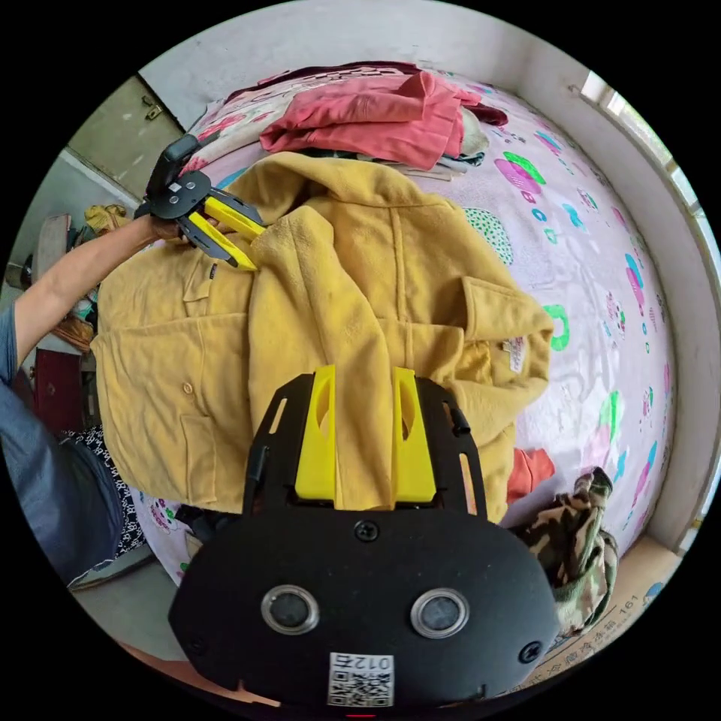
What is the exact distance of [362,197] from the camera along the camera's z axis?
241mm

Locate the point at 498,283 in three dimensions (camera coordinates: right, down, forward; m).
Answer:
(0.206, -0.121, 0.259)

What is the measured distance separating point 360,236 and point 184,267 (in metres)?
0.389

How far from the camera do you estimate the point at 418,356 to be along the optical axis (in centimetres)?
29.0

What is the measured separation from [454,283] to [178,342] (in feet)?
1.584

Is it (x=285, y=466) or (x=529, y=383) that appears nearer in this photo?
(x=285, y=466)

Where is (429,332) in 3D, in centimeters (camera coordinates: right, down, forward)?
(9.9, -4.7, 28.8)

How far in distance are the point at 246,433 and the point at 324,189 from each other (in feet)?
1.316

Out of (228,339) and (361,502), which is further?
(228,339)

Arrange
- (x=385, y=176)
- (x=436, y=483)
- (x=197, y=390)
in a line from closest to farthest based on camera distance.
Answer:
(x=436, y=483) → (x=385, y=176) → (x=197, y=390)

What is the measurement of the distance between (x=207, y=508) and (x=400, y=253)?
20.81 inches

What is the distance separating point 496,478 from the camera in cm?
23.4

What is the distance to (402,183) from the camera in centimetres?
22.1

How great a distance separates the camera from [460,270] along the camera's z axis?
0.876 feet

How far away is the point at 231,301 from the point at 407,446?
0.350 meters

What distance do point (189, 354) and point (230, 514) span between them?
0.303 meters

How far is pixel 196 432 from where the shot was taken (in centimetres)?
29.8

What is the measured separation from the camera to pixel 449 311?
0.287 m

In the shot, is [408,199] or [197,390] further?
[197,390]

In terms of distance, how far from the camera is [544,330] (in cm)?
27.4

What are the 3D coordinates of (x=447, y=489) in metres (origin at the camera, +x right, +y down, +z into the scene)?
(0.029, 0.040, 0.058)

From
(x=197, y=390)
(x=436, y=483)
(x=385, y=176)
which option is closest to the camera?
(x=436, y=483)

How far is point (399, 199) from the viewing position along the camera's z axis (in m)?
0.231
